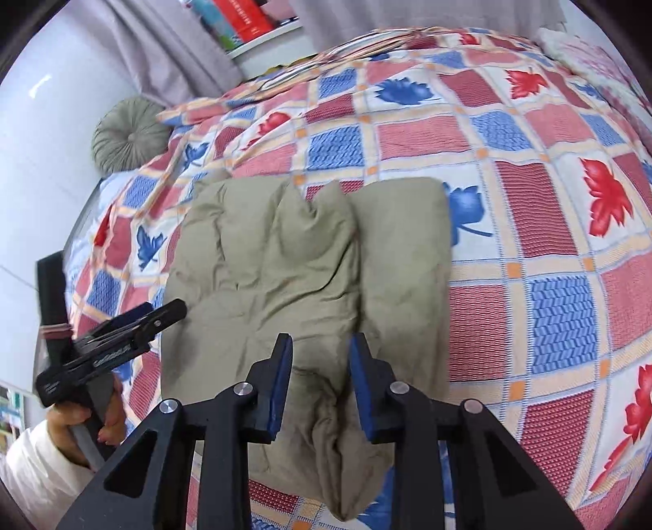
Question: what depth is the surface at 203,417 at
Answer in m. Round it. Reply in plain English.
Answer: Approximately 0.07 m.

Question: Which has the larger depth value, the surface at 124,146 or the surface at 184,209? Reply in plain English.
Answer: The surface at 124,146, I'd say.

Question: What distance is the surface at 144,294 from the camera at? Answer in m. Round it. Reply in plain English.
Answer: I'd estimate 0.44 m.

Question: Is the surface at 518,161 less than 0.2 m away from where the picture was taken?
Answer: no

Question: Who's closer to the camera, the surface at 238,121 or the surface at 362,159? Reply in plain English.
Answer: Going with the surface at 362,159.

